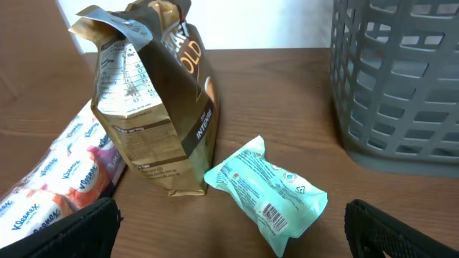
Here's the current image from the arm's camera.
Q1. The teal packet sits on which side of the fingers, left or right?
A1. Right

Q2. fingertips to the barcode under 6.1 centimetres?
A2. Nope

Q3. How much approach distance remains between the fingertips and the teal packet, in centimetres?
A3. 9.1 centimetres

